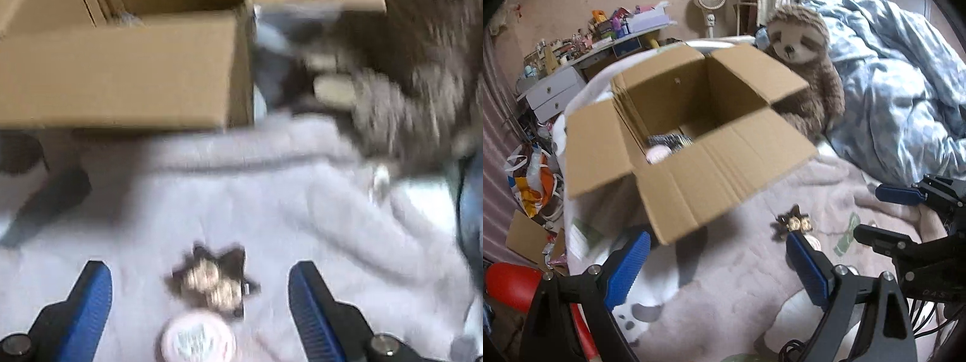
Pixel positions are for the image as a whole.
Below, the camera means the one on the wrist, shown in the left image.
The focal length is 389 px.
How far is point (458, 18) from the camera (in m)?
0.23
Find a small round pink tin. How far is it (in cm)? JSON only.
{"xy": [198, 346], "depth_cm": 25.0}
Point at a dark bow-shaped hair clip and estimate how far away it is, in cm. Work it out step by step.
Position in the image: (212, 280)
Endpoints: (185, 256), (248, 297)
Size in pixels = sqrt((248 - 185)**2 + (297 - 256)**2) = 75 px
Physical size ~ 5.7 cm
Depth = focal length * physical size / size in pixels = 389 * 5.7 / 75 = 29.6 cm
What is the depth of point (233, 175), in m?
0.33
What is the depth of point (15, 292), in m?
0.27
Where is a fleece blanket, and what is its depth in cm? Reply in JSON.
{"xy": [303, 211], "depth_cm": 30.3}
